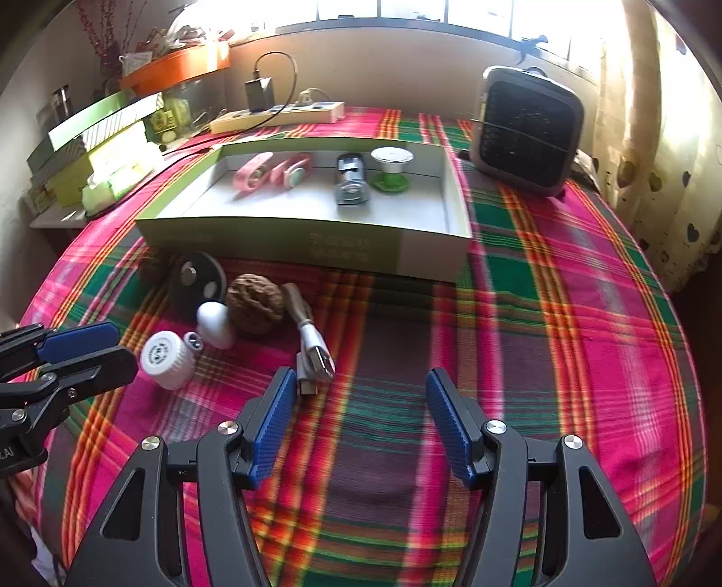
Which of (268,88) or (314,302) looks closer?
(314,302)

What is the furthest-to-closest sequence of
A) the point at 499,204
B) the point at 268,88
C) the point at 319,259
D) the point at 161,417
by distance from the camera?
the point at 268,88 → the point at 499,204 → the point at 319,259 → the point at 161,417

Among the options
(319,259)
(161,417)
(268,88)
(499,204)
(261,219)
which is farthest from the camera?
(268,88)

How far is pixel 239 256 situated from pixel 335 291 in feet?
0.237

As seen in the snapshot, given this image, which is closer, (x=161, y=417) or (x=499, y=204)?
(x=161, y=417)

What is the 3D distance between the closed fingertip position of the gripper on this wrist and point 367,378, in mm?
3

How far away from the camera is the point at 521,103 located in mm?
181

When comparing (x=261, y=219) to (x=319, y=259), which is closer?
(x=261, y=219)

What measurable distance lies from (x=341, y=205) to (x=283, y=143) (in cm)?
10.8

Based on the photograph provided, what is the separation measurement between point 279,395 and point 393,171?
0.644 feet

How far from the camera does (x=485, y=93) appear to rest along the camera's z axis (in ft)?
0.649

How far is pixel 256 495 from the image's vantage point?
0.091 meters

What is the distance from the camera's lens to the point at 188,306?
14.1 cm

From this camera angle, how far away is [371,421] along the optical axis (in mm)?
114

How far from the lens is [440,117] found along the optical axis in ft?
1.442

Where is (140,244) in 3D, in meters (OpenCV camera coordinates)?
(-0.208, -0.055, 0.199)

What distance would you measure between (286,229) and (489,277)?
0.426 feet

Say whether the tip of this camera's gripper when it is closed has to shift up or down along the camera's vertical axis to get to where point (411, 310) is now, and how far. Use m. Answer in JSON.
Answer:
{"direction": "up", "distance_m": 0.032}

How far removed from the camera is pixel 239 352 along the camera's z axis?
5.30 inches

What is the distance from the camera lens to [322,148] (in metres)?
0.242

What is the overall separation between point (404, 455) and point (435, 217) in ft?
0.554

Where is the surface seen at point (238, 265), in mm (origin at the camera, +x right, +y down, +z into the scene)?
(-81, -25, 173)

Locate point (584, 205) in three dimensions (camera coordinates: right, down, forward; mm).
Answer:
(289, -125, 253)

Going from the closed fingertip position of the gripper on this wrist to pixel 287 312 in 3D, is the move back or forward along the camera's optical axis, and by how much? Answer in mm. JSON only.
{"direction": "forward", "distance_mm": 22}

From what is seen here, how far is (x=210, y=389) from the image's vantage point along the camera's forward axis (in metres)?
0.121

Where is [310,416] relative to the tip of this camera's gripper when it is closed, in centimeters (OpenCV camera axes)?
(-2.3, 1.4, -1.4)

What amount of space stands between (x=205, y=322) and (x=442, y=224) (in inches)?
6.78
